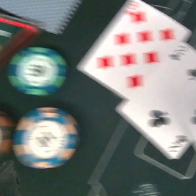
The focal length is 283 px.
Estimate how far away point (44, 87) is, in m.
0.228
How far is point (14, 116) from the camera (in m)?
0.231
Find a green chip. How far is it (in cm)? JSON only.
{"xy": [37, 70], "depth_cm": 23.0}
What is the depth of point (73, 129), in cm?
21.5
